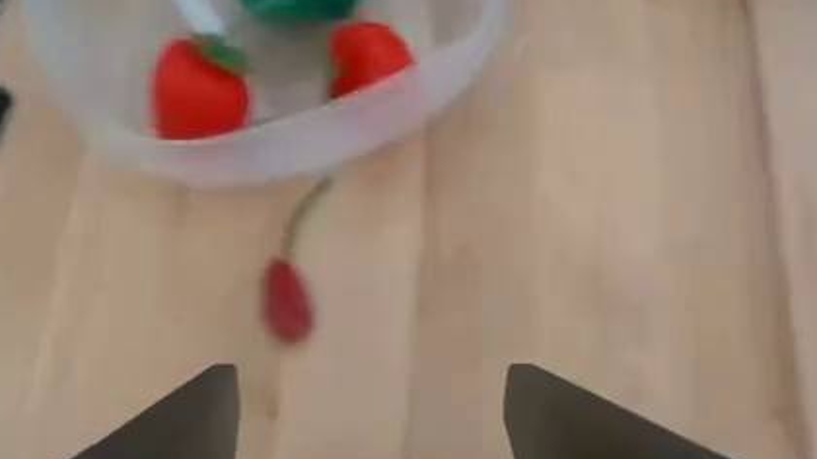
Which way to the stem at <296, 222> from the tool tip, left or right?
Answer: left
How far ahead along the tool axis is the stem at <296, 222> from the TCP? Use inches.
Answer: around 5.5 inches
